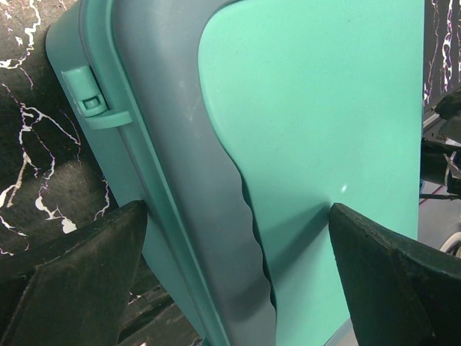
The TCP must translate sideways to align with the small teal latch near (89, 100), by 46 mm to the left.
